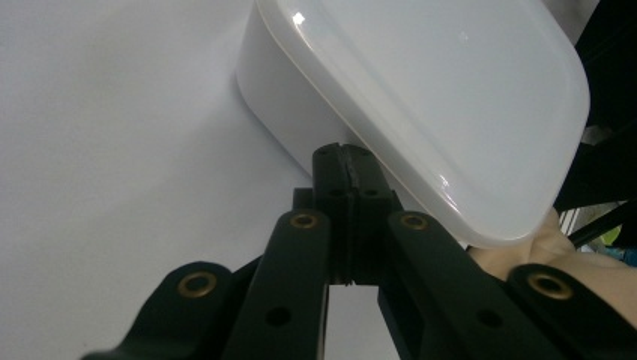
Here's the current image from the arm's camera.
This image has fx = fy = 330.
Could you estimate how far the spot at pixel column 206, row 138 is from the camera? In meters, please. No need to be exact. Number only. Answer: 0.13
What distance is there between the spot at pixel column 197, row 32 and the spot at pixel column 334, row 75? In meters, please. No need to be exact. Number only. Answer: 0.08
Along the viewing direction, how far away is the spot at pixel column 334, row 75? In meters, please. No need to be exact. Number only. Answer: 0.09
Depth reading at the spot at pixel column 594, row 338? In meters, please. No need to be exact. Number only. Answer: 0.05
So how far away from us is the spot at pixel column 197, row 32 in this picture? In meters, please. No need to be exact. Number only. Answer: 0.14
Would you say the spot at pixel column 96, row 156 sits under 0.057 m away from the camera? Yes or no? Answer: no
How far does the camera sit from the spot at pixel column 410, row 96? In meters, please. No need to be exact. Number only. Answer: 0.09
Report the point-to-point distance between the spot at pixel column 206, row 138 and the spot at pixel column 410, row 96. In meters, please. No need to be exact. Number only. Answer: 0.08
